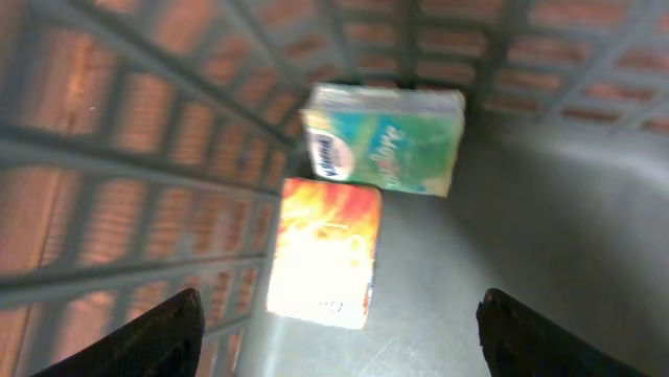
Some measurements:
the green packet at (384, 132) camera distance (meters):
0.157
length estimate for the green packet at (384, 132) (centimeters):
7.3
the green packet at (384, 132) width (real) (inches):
1.9
